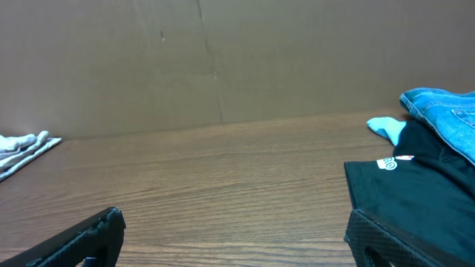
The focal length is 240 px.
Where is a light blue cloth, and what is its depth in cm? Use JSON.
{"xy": [387, 126], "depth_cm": 46.8}
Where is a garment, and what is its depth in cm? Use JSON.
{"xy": [411, 188], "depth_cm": 32.2}
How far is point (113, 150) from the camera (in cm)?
60.7
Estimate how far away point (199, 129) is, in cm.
63.9
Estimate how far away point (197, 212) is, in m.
0.363
